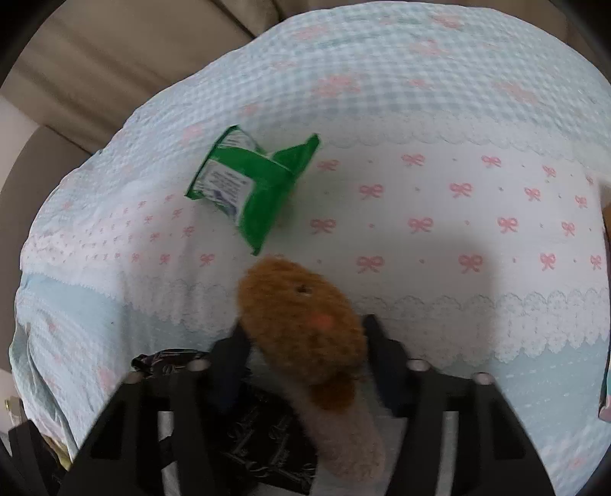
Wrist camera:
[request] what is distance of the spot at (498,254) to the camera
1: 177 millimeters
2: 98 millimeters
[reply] 2: 98 millimeters
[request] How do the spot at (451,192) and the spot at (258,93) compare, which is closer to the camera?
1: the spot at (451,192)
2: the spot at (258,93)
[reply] 1: the spot at (451,192)
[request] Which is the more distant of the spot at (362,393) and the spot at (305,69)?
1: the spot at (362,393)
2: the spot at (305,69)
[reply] 2: the spot at (305,69)
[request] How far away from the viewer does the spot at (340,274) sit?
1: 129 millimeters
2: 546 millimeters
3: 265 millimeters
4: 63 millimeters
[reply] 1: 129 millimeters
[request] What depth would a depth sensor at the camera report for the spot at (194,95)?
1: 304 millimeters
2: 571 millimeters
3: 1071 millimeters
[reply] 1: 304 millimeters
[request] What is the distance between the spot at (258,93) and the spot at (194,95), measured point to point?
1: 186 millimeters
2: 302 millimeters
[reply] 1: 186 millimeters
